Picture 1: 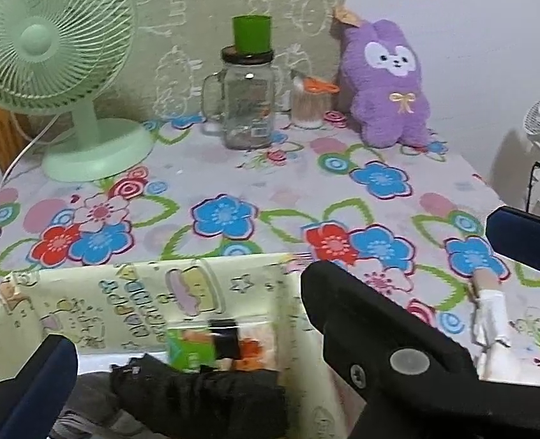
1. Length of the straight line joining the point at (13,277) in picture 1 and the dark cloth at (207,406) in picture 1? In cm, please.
15.0 centimeters
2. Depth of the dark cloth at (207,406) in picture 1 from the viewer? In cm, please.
19.3 centimeters
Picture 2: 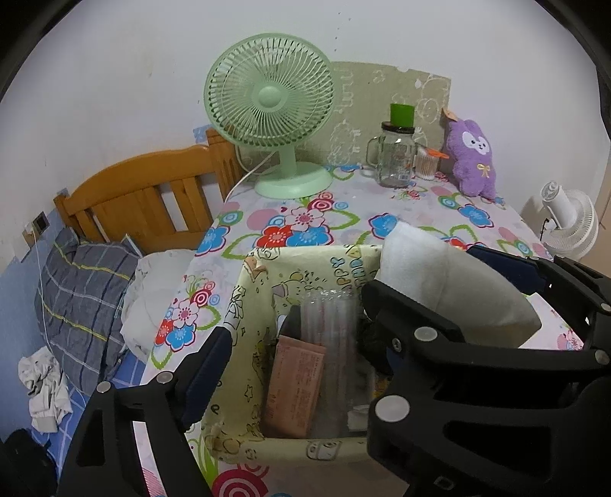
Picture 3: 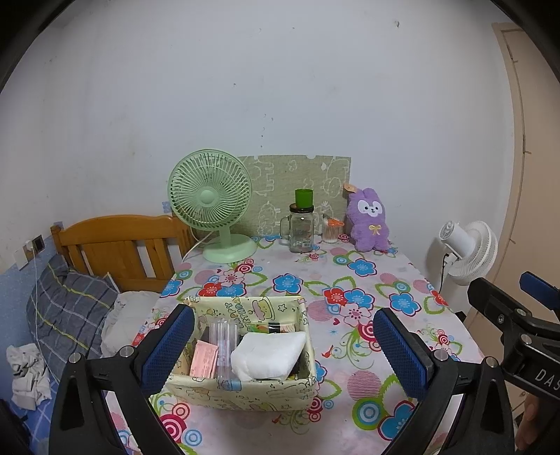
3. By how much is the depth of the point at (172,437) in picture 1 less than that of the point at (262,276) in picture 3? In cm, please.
35.6 centimeters
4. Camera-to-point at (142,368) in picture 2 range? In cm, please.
49.5 centimeters
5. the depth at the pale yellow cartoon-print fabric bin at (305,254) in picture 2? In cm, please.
19.0 centimeters
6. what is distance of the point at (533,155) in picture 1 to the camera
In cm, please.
85.4 centimeters
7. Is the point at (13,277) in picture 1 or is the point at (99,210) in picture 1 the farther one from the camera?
the point at (99,210) in picture 1
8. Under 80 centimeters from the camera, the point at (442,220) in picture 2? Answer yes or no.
yes
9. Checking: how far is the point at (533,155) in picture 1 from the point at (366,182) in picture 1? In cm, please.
68.4 centimeters
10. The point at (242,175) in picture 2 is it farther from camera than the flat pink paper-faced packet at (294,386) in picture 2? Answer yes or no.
yes
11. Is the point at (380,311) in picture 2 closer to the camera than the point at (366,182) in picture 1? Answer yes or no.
yes
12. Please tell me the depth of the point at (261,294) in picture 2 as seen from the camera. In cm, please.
19.9 centimeters
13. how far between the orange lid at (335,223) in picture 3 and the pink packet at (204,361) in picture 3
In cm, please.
54.2 centimeters
